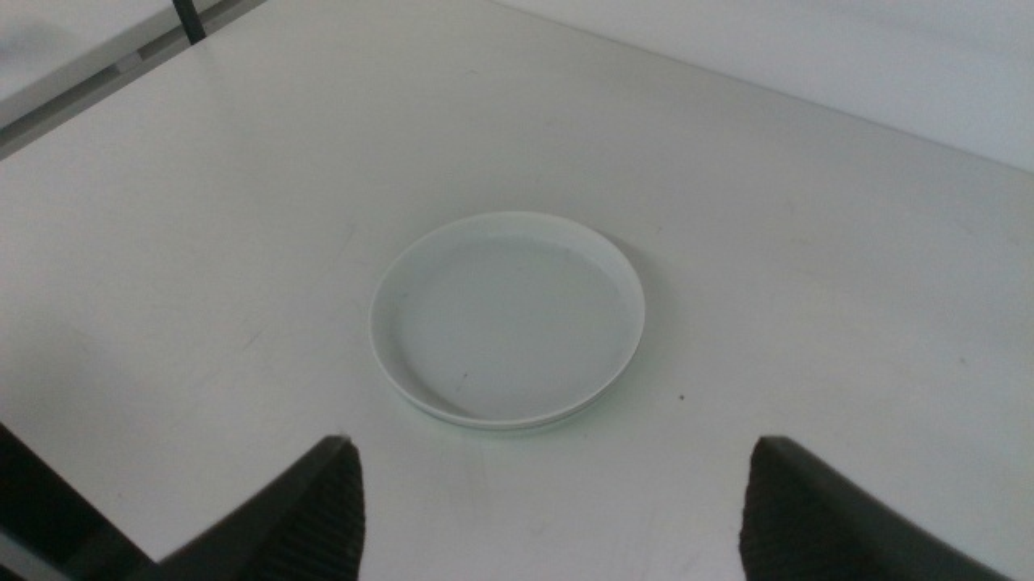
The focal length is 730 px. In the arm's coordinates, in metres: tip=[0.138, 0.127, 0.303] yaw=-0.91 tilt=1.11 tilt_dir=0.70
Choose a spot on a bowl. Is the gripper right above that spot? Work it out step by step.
Bowl: at (509, 315)
Going straight down, the gripper lands: below the image
Gap right in the image ≈ -0.034 m
Gap up in the image ≈ 0.285 m
Image right, in the arm's axes = (cos(yaw), sin(yaw)) = (cos(-0.91), sin(-0.91)) = (0.614, -0.790)
Image up, in the arm's axes = (-sin(yaw), cos(yaw)) = (0.790, 0.614)
Move = gap right · image right + gap up · image up = -0.034 · (0.614, -0.790) + 0.285 · (0.790, 0.614) = (0.204, 0.202) m
Goal = tip + move = (0.138, 0.127) + (0.204, 0.202) = (0.342, 0.329) m
Distance to move = √(0.204² + 0.202²) = 0.287 m
Lined up (within 0.02 m)? 0.287 ≥ 0.02, so no
